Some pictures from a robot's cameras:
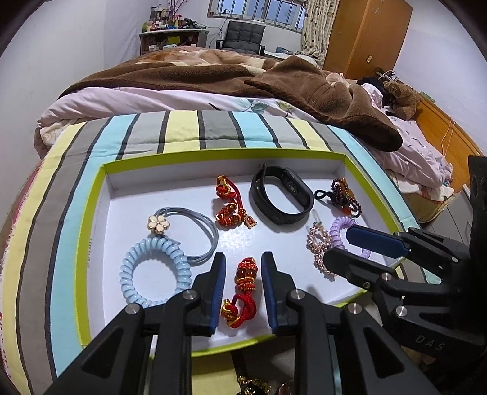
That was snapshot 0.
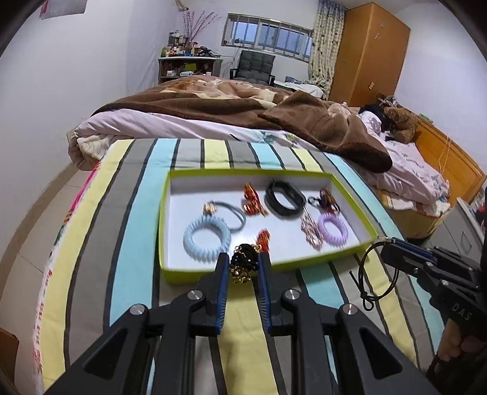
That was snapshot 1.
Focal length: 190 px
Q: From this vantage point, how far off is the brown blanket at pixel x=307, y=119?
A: Roughly 0.670 m.
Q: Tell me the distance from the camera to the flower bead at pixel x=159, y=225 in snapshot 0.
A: 0.128 m or so.
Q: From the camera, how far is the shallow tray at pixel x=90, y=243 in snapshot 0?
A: Its depth is about 0.102 m.
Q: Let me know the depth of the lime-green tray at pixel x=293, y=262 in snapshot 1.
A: It's roughly 0.178 m from the lens.
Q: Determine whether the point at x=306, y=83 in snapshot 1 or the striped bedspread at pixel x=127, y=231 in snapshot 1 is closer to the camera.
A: Should be the striped bedspread at pixel x=127, y=231 in snapshot 1.
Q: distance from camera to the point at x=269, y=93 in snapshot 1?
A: It's 0.962 m away.
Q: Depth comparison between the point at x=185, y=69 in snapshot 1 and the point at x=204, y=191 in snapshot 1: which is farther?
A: Looks like the point at x=185, y=69 in snapshot 1.
